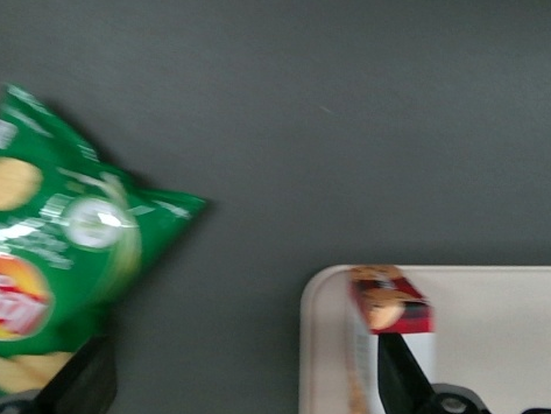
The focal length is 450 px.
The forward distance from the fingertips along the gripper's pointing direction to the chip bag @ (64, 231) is 14.4 centimeters.
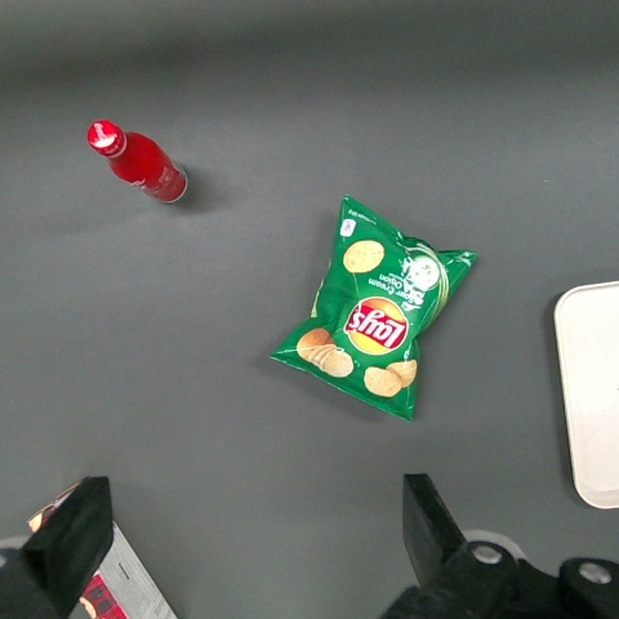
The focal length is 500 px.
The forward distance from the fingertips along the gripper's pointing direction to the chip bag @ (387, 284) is 38.8 centimeters.
